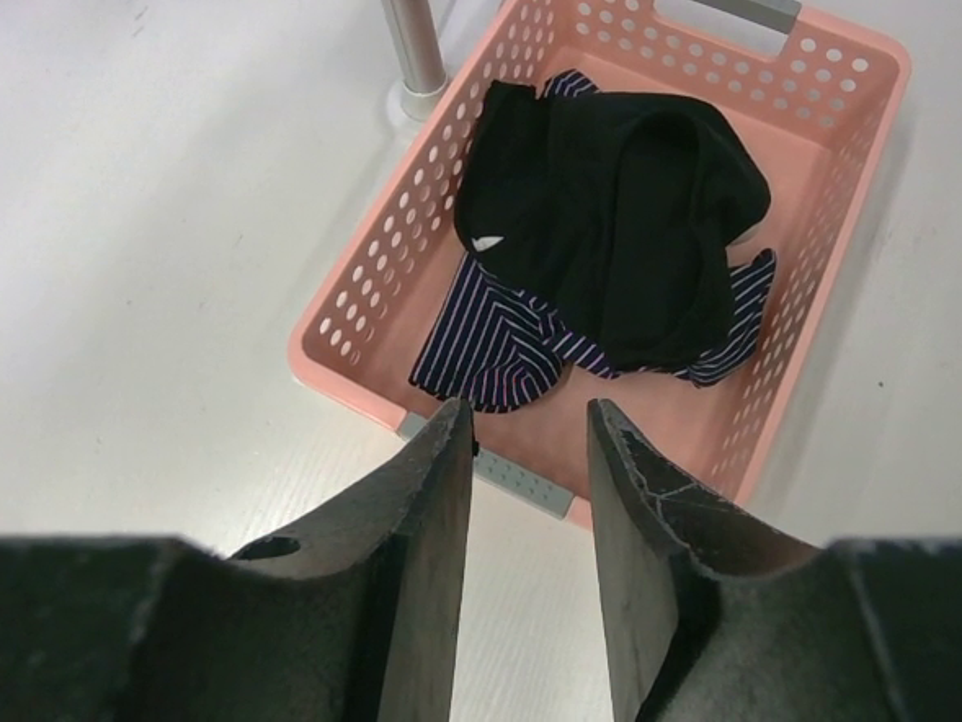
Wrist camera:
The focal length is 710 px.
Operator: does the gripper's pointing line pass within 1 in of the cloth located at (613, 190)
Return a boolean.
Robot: False
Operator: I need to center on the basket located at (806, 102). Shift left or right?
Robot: Confirmed: right.
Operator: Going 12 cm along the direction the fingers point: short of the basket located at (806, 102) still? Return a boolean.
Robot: True
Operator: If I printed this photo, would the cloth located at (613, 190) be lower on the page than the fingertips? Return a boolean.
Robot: False.
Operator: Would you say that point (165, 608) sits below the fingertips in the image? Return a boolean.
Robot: True.
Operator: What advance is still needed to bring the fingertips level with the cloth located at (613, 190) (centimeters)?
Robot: Estimated 15.4 cm.
